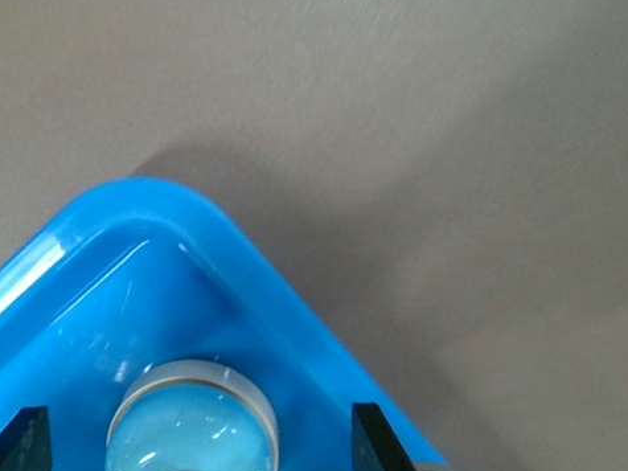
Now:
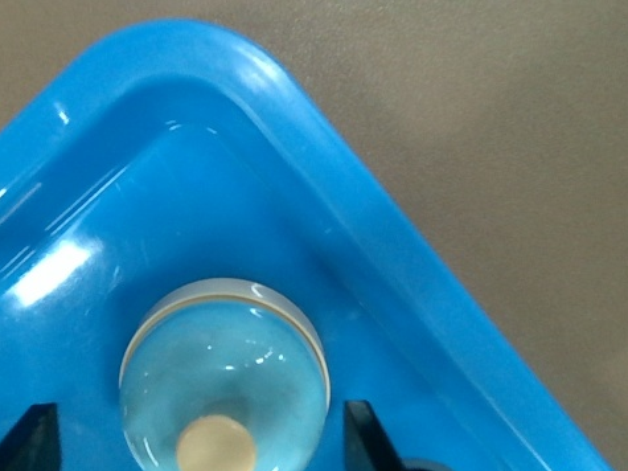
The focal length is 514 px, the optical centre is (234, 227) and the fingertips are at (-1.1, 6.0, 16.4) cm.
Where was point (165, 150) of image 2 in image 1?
[141, 259]
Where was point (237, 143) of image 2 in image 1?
[197, 255]
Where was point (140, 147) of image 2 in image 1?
[121, 256]
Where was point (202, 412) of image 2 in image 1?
out of view
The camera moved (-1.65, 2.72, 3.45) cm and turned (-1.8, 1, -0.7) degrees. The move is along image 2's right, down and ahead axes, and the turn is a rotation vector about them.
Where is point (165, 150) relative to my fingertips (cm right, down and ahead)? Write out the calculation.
Same point in image 1: (141, 259)
Lens distortion: small
Corrected for the turn = (141, 259) rotated by (1.8, -1, 0.7) degrees = (132, 242)
Parallax in y = 242 − 150 = 92 px
Pixels from centre = 242 − 227 = 15 px
Depth = (focal length × move down − pixels from centre × move ahead) / parallax = (514 × 2.72 − 15 × 3.45) / 92 = (1398.08 − 51.75) / 92 = 1346.33 / 92 = 14.6 cm
Right of the camera = (x − centre x) × depth / focal length = (165 − 234) × 14.6 / 514 = -2.0 cm
Down from the camera = (y − centre y) × depth / focal length = (150 − 227) × 14.6 / 514 = -2.2 cm
Offset = (right, down, depth) − fingertips = (-2.0, -2.2, 14.6) − (-1.1, 6.0, 16.4) = (-0.9, -8.2, -1.8) cm
Would the fingertips close on that exact spot? no
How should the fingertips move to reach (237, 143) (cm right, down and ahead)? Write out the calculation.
Same point in image 1: (197, 255)
Lens distortion: small
Corrected for the turn = (197, 255) rotated by (1.8, -1, 0.7) degrees = (188, 238)
Parallax in y = 238 − 143 = 95 px
Pixels from centre = 238 − 227 = 11 px
Depth = (focal length × move down − pixels from centre × move ahead) / parallax = (514 × 2.72 − 11 × 3.45) / 95 = (1398.08 − 37.95) / 95 = 1360.13 / 95 = 14.3 cm
Right of the camera = (x − centre x) × depth / focal length = (237 − 234) × 14.3 / 514 = 0.1 cm
Down from the camera = (y − centre y) × depth / focal length = (143 − 227) × 14.3 / 514 = -2.3 cm
Offset = (right, down, depth) − fingertips = (0.1, -2.3, 14.3) − (-1.1, 6.0, 16.4) = (1.2, -8.3, -2.1) cm
Would the fingertips close on that exact spot? no
